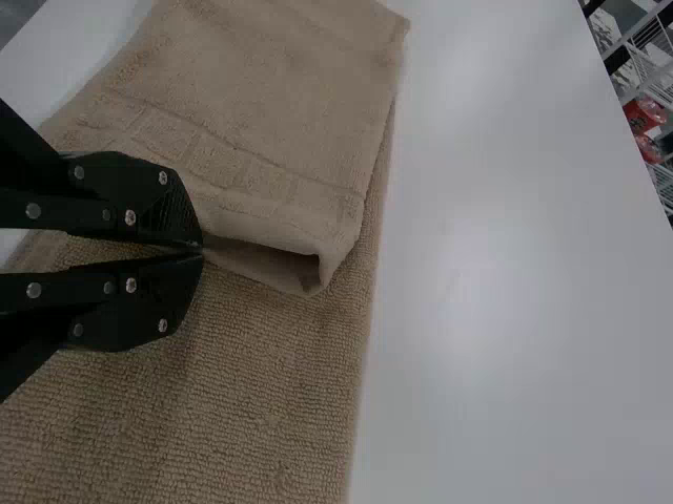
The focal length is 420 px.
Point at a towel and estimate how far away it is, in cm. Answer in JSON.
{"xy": [256, 97], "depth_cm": 27.8}
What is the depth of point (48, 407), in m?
0.16
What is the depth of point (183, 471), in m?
0.17
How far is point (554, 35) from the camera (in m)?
0.58
